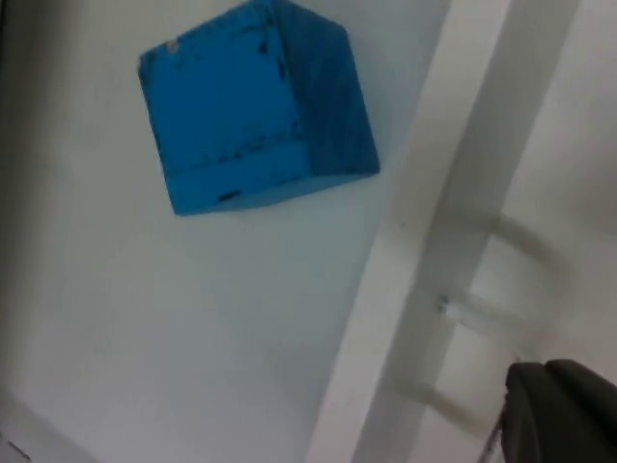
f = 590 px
**Question:** which is deeper the block seen at (x=253, y=105) or the spot at (x=411, y=108)
**Answer:** the spot at (x=411, y=108)

**Question:** does the camera sit more than 50 cm from the spot at (x=354, y=294)
**Answer:** no

**Question:** How much further from the camera does the spot at (x=10, y=421) appear to be than the spot at (x=490, y=379)? Report lengths in cm.
**Answer:** 14.7 cm

**Question:** Depth of the spot at (x=29, y=82) from the viewer? Report lengths in cm.
**Answer:** 29.5 cm

**Question:** depth check: the spot at (x=28, y=203) beyond the spot at (x=252, y=286)?
**Answer:** yes

**Question:** Distance, the spot at (x=411, y=108) to the block seen at (x=253, y=105)? Report lengths in cm.
**Answer:** 5.9 cm

